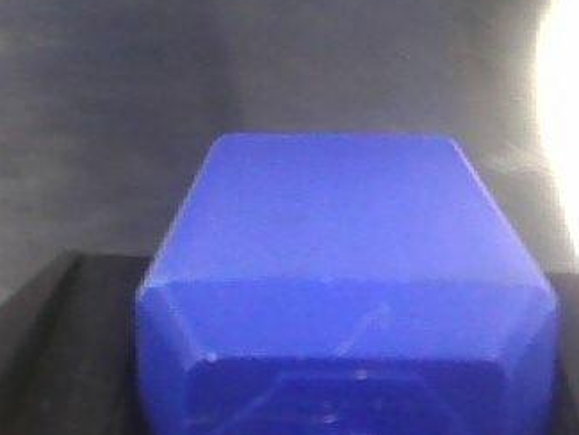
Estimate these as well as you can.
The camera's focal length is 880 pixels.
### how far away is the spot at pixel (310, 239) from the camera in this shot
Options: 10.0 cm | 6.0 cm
10.0 cm

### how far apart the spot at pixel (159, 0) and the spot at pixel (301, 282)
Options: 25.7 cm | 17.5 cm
25.7 cm

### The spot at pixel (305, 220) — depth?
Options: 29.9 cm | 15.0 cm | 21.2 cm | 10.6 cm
10.6 cm

